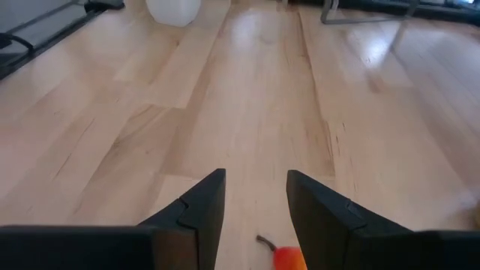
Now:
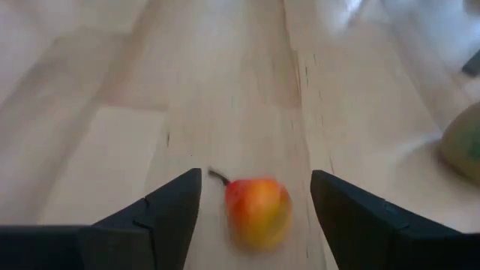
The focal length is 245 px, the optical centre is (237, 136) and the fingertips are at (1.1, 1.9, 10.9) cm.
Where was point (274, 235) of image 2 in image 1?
out of view
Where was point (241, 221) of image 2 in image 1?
out of view
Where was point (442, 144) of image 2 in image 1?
[475, 211]
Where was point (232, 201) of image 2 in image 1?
[281, 267]
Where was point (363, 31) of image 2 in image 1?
[388, 96]
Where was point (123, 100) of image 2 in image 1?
[183, 170]
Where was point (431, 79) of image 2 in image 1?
[458, 143]
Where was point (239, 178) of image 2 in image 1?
[285, 244]
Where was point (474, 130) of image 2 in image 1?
out of view
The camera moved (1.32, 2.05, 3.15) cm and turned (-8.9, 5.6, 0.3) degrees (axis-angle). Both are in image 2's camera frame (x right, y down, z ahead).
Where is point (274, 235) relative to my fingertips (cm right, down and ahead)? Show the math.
In image 1: out of view, so can't triangulate
Estimated depth ~ 10.3 cm
Right of the camera = (x - centre x) * depth / focal length = (274 - 237) * 10.3 / 245 = 1.6 cm
Down from the camera = (y - centre y) * depth / focal length = (235 - 136) * 10.3 / 245 = 4.2 cm
From the fingertips = (right, down, depth) - fingertips = (1.6, 4.2, 10.3) - (1.1, 1.9, 10.9) = (0.5, 2.3, -0.6) cm
If I closed now, would that point be between the fingertips? no
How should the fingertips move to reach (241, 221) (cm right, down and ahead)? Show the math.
In image 1: out of view, so can't triangulate
Estimated depth ~ 10.3 cm
Right of the camera = (x - centre x) * depth / focal length = (241 - 237) * 10.3 / 245 = 0.2 cm
Down from the camera = (y - centre y) * depth / focal length = (221 - 136) * 10.3 / 245 = 3.6 cm
From the fingertips = (right, down, depth) - fingertips = (0.2, 3.6, 10.3) - (1.1, 1.9, 10.9) = (-0.9, 1.7, -0.6) cm
If I closed now, would that point be between the fingertips? maybe
